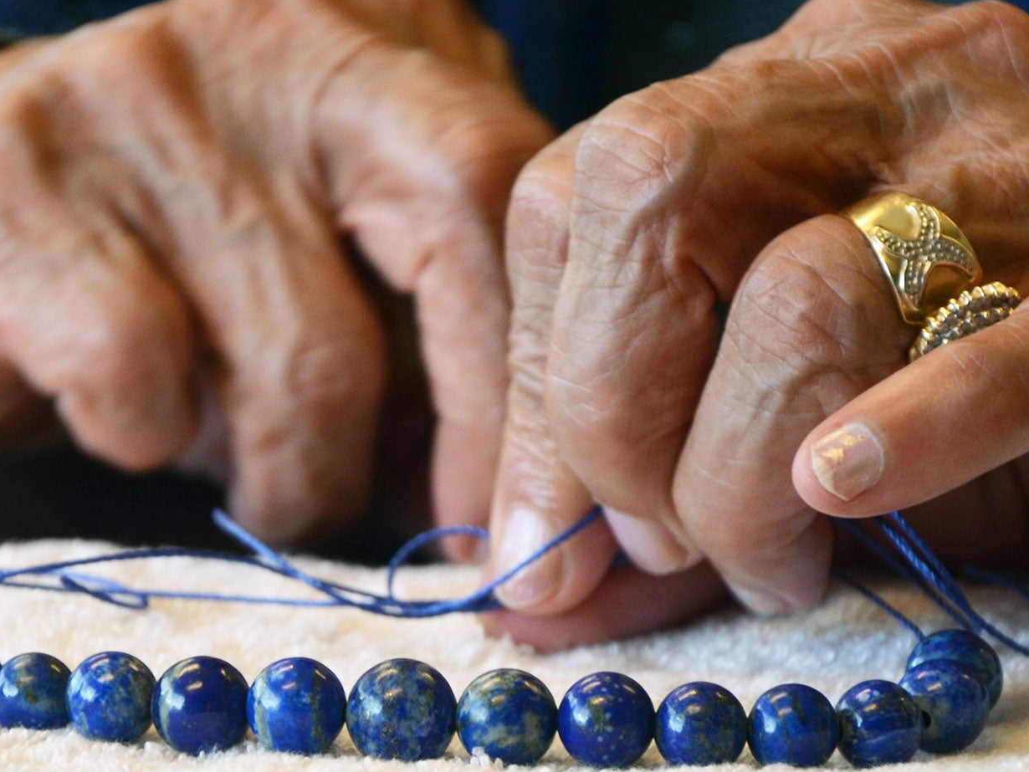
| the lapis lazuli bead @ (401, 712) breadth | 0.014 metres |
